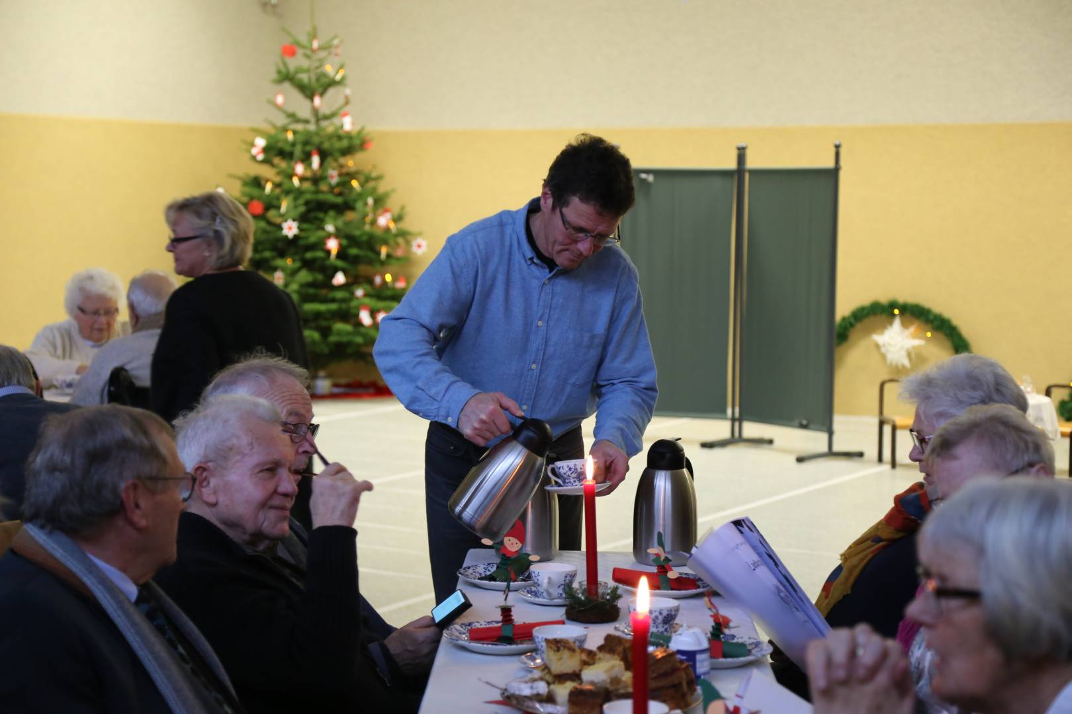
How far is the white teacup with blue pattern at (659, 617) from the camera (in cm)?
205.9
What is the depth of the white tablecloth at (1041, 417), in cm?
760.2
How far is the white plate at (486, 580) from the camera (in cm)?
252.3
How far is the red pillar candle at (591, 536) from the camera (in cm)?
211.7
